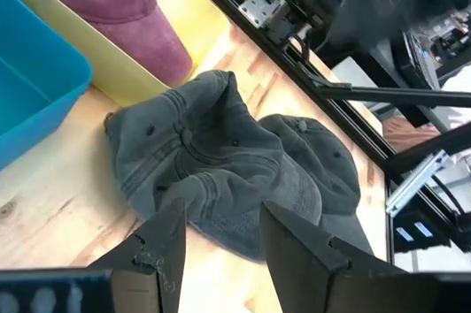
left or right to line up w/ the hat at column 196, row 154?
My answer: left.
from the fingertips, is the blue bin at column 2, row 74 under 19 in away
Yes
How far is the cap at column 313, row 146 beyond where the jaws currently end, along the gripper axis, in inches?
Around 10.8 in to go.
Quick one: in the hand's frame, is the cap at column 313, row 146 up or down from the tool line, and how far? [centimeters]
For the arm to point straight at the cap at column 313, row 146, its up/down shift in the tool frame is 5.6 cm down.
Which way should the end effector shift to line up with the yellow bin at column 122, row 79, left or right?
Left, that's it.
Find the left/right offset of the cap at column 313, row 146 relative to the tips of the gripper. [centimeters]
Close to 14.1 cm to the right.
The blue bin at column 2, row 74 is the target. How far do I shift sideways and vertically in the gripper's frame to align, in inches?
To line the gripper up with the blue bin at column 2, row 74 in its own frame, it should move 7.3 in to the left and 1.7 in up.
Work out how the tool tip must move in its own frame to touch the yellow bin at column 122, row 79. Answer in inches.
It's 3.4 in to the left, 1.4 in up and 7.5 in forward in the gripper's frame.
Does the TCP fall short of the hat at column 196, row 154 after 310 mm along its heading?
No
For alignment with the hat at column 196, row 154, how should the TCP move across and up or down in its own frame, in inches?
The in-plane displacement from the gripper axis to the hat at column 196, row 154 amounts to 0.6 in to the left and 1.4 in down.
